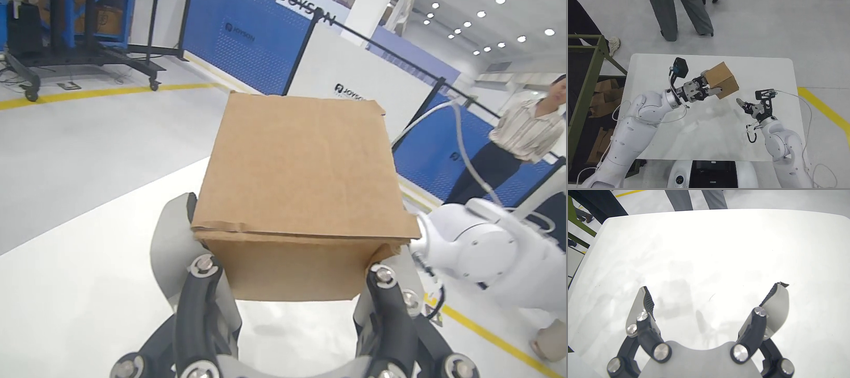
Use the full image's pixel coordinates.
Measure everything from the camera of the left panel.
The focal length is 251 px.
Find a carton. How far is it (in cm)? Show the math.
Position in the image: (300, 184)
Edge pixels: (199, 194), (403, 205)
Size in pixels = √((403 - 199)² + (205 - 194)²) = 204 px
Real size ≈ 7.7 cm
Depth = focal length · real size / size in pixels = 251 · 7.7 / 204 = 9.5 cm
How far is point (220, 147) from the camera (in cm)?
10.5
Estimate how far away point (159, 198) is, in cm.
48.9
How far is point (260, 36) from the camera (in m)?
2.780
